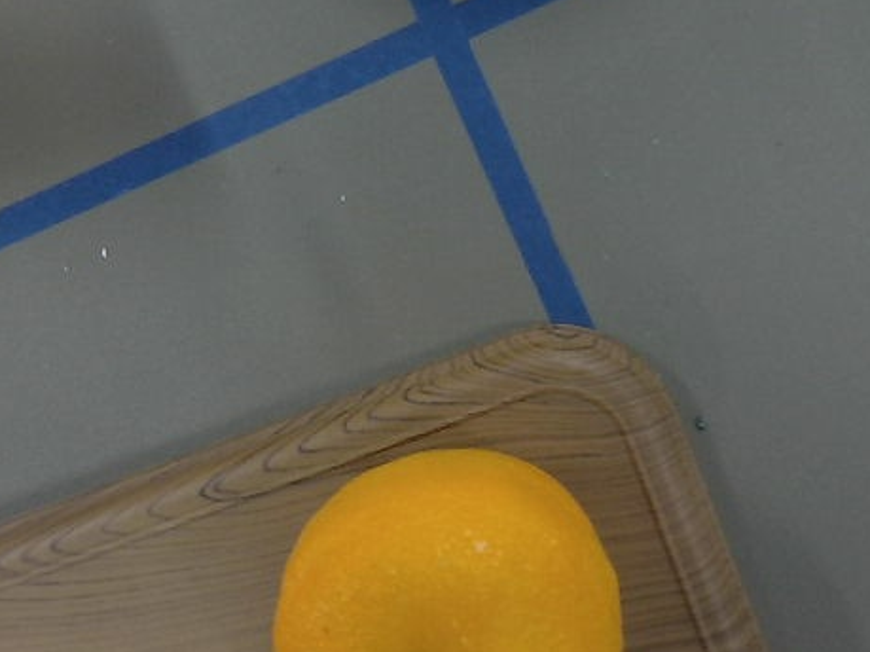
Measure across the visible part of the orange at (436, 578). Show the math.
Physical size ≈ 6.8 cm
Opposite edges: (283, 578), (615, 578)
Apparent size = 615 - 283 = 332 px
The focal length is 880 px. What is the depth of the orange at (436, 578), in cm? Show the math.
Depth = focal length · physical size / apparent size = 880 · 6.8 / 332 = 18.0 cm
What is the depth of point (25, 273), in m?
0.239
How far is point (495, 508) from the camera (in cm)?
17.5
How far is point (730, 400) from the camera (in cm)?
22.8
